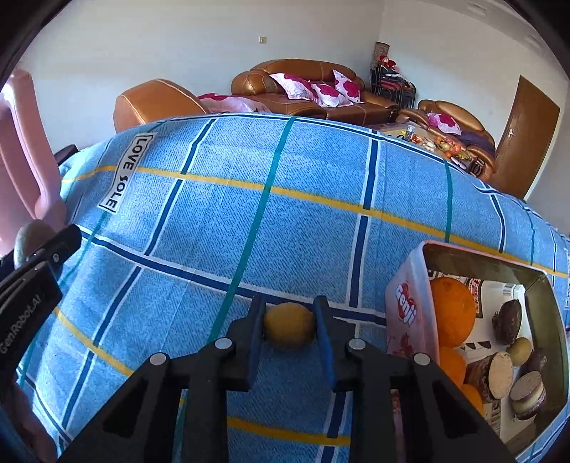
(1) distance camera pixel (412,100)
1) 4.285 m 2) 6.953 m 3) 2.641 m
Solution: 3)
(2) Find the distance between pixel (412,100) and pixel (225,66).
1) 4.780 m 2) 2.990 m
Solution: 2)
(3) In terms of distance from the camera, does pixel (225,66) exceed pixel (213,331)?
1) Yes 2) No
Solution: 1)
(4) When you look at this picture and think about how far things are from the camera, which would you say is nearer, pixel (328,154) or pixel (420,134)?
1) pixel (420,134) 2) pixel (328,154)
Solution: 2)
(5) What's the distance to pixel (296,293) from the camera position?
1) 0.136 m 2) 0.076 m
Solution: 1)
(6) i need the depth for pixel (355,198)
1) 0.091 m 2) 0.161 m
Solution: 2)
(7) distance pixel (213,331) and pixel (328,154)
1) 0.107 m 2) 0.156 m
Solution: 2)
